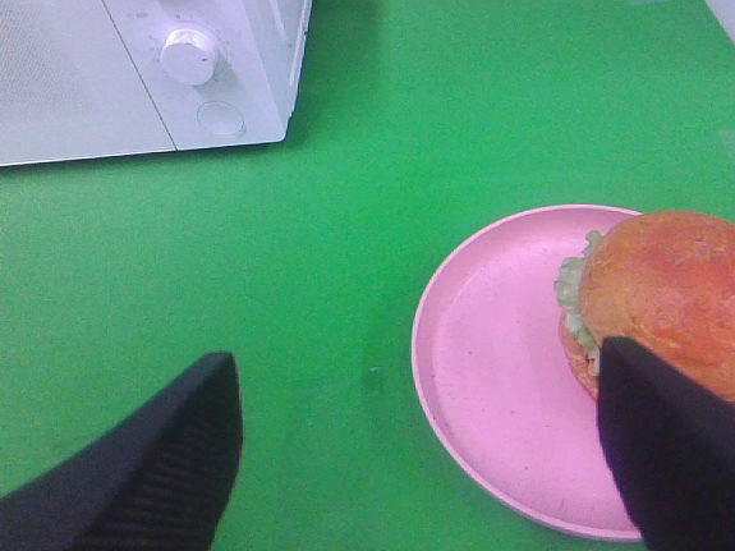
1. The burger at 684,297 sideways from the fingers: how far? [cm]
12.6 right
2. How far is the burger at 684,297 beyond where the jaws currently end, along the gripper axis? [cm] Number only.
15.3
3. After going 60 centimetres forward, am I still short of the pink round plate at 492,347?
no
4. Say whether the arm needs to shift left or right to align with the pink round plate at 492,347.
right
